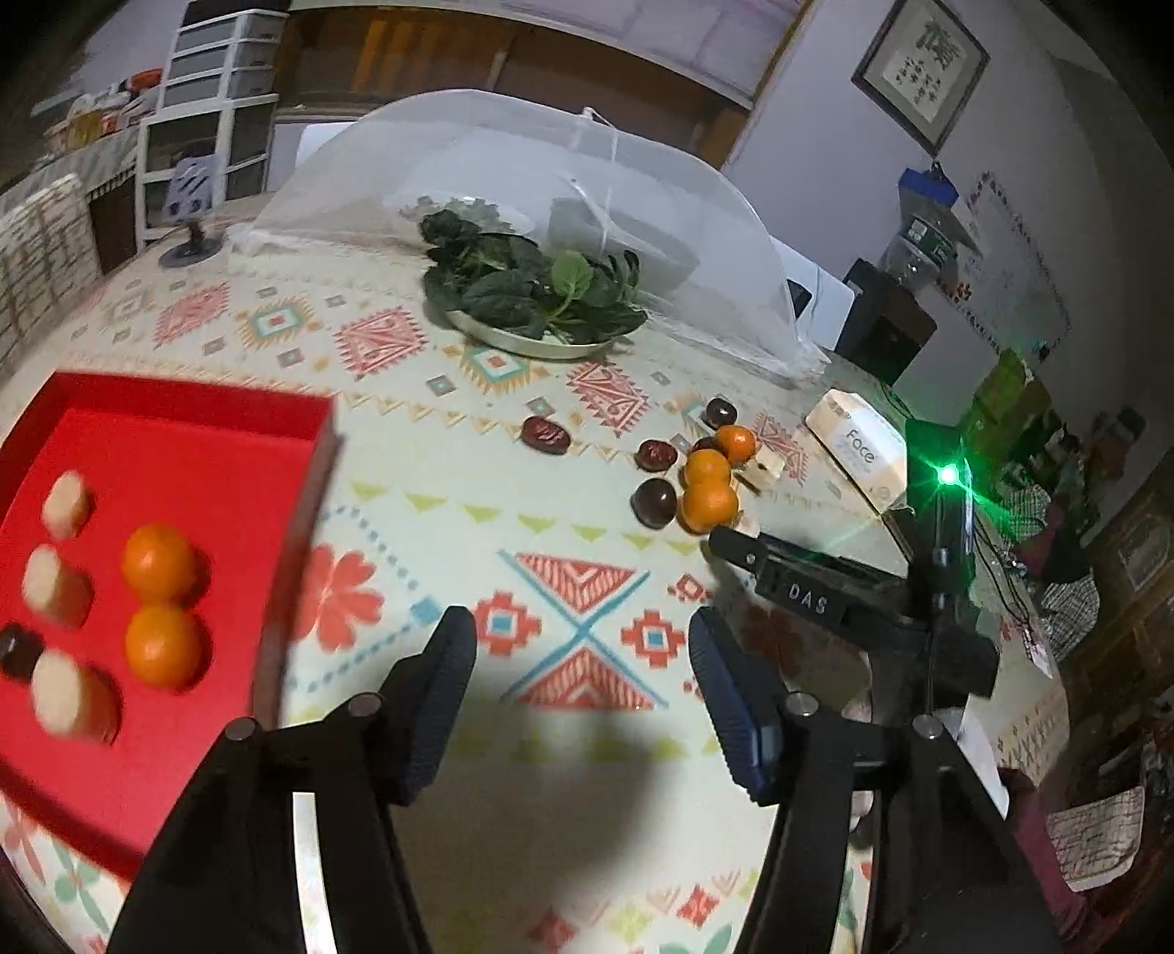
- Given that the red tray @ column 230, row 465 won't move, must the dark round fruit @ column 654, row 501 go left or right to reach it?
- Left
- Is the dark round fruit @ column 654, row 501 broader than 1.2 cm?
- Yes
